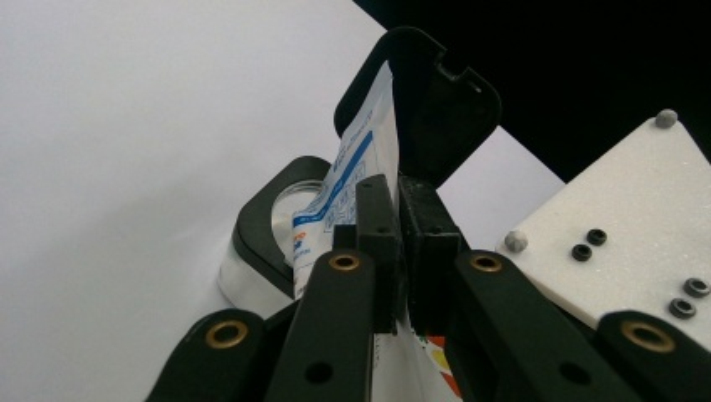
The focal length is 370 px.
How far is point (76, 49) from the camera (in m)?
0.275
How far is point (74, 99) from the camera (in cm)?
25.3
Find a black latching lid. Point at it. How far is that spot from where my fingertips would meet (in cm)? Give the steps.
Where the fingertips would meet: at (388, 207), depth ≈ 11.2 cm
Black latching lid: at (448, 104), depth ≈ 18.2 cm
Ahead = object depth − fingertip depth = 18.2 − 11.2 = 7.0 cm
Right of the fingertips ≈ 3.7 cm
Down from the fingertips ≈ -5.0 cm
Straight-line distance = √(ahead² + right² + down²) = √(7.0² + 3.7² + (-5.0)²) = 9.4 cm
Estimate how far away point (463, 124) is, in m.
0.183
